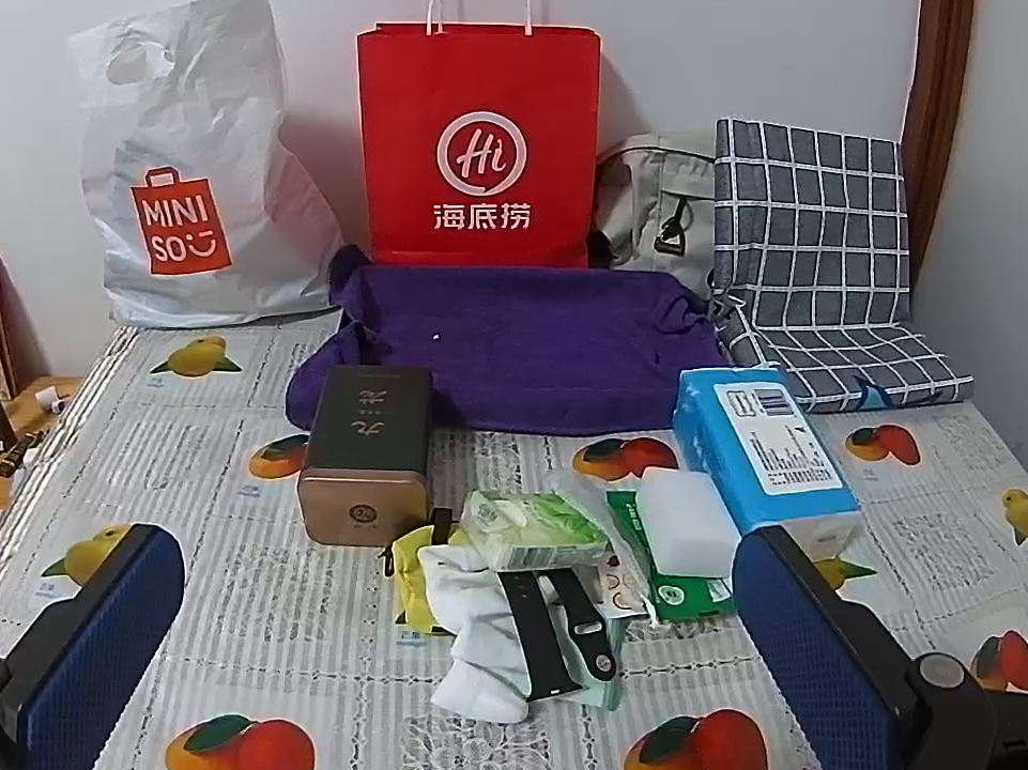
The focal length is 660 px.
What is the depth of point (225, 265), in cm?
57.4
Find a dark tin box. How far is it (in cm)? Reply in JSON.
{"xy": [371, 458], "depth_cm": 40.4}
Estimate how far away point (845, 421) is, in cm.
52.6
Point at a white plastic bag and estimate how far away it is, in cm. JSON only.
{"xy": [195, 180], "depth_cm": 52.1}
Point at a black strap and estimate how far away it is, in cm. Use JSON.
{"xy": [537, 627], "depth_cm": 33.2}
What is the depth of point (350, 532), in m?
0.413
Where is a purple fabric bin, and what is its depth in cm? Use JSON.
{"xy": [526, 345], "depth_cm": 61.7}
